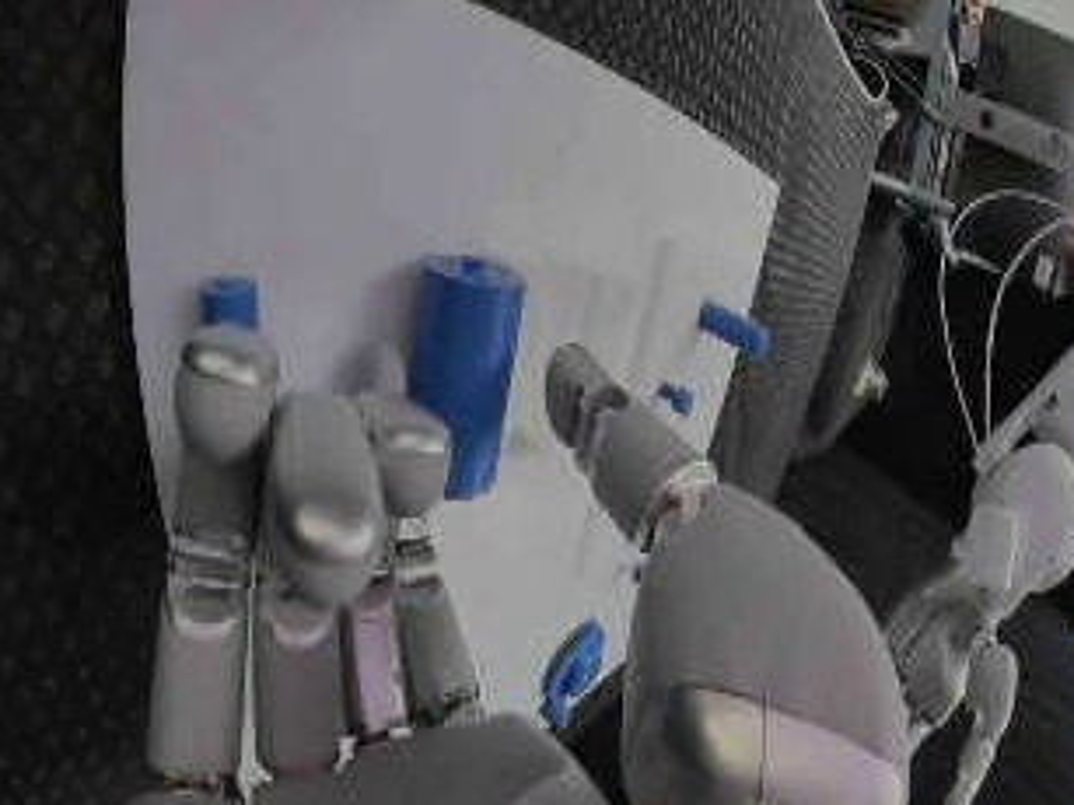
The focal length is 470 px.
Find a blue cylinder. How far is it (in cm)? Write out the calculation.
Location: (467, 309)
Endpoints: (410, 369), (510, 383)
Apparent span = sqrt((510 - 410)^2 + (383 - 369)^2) = 101 px
Physical span: about 3.0 cm
Distance from the camera = focal length * physical span / apparent span = 470 * 3.0 / 101 = 14.0 cm
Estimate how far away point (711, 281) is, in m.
0.267
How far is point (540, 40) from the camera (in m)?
0.139
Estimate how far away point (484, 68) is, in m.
0.132
